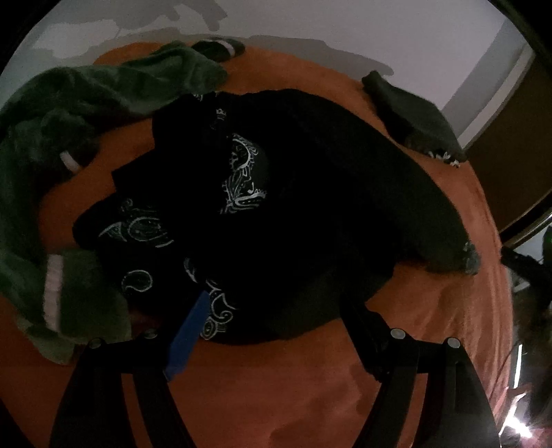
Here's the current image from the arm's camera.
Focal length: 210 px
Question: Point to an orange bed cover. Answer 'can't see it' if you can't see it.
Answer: (310, 385)

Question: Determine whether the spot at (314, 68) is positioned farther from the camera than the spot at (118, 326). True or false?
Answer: True.

